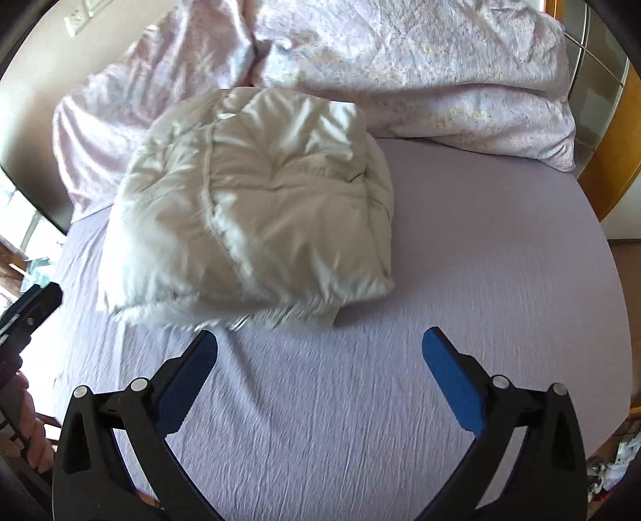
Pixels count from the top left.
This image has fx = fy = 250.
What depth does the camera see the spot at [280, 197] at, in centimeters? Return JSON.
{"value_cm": 16.4}
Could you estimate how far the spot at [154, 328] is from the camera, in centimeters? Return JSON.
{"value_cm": 24.7}
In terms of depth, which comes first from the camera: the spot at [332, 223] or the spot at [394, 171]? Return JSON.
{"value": "spot at [332, 223]"}
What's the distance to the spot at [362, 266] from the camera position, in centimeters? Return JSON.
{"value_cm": 15.6}
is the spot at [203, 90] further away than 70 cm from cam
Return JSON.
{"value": false}
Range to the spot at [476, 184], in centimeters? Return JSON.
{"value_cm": 30.6}
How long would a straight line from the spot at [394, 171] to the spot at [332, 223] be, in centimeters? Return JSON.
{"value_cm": 22.6}
